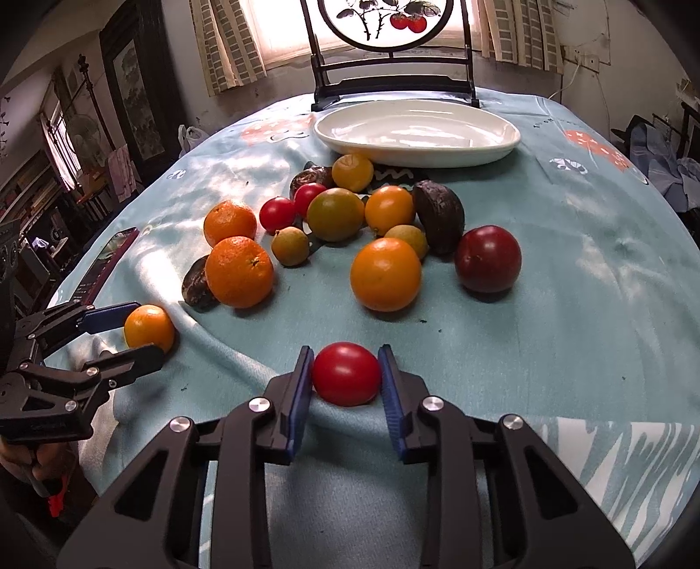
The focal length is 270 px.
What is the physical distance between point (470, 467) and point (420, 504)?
0.154 feet

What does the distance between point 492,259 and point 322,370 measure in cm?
9.8

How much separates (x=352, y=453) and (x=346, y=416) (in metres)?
0.017

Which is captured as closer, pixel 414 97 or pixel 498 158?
pixel 498 158

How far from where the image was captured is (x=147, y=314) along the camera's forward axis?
13.9cm

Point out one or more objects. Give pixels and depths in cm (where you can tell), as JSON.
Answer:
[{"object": "empty white oval plate", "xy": [503, 140]}, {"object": "dark red plum", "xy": [488, 258], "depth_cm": 12.3}, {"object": "red tomato", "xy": [346, 373], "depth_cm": 9.8}, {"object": "black framed round screen", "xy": [390, 83], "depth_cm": 47.3}]

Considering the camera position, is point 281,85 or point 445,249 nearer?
point 445,249

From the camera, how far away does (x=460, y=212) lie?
145mm

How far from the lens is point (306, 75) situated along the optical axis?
3.231 feet

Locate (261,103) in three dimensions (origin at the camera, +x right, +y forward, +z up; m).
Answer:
(-0.449, 1.137, 0.965)

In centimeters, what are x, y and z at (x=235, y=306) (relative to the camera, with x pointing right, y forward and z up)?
(-6.8, 15.5, -1.3)

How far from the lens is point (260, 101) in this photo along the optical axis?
112.7cm

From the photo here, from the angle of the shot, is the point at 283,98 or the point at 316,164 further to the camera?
the point at 283,98

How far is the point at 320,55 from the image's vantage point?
0.460 meters

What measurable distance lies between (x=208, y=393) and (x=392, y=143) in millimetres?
316

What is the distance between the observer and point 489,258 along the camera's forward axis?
12.2 centimetres

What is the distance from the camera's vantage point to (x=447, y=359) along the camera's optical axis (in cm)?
12.0

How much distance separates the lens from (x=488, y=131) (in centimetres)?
28.7
